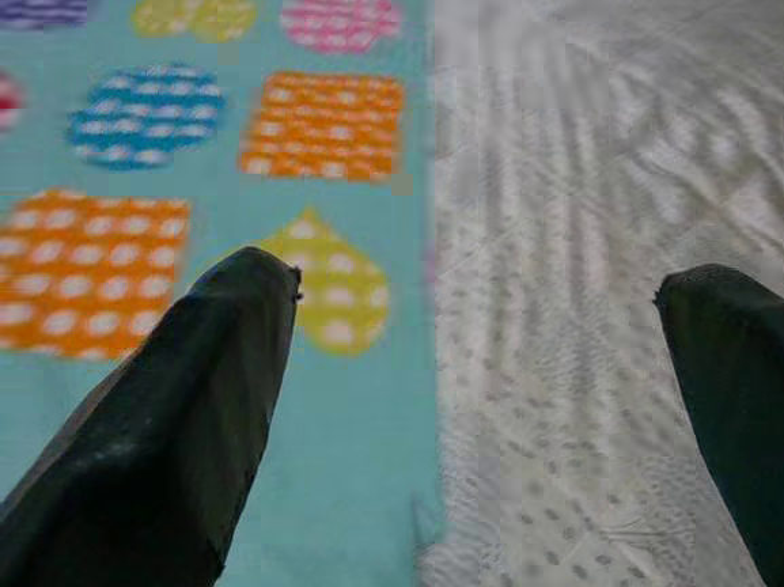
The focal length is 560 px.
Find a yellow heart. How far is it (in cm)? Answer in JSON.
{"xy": [212, 10], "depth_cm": 59.7}
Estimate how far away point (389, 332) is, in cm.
38.8
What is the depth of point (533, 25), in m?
0.641
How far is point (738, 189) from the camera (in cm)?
50.8
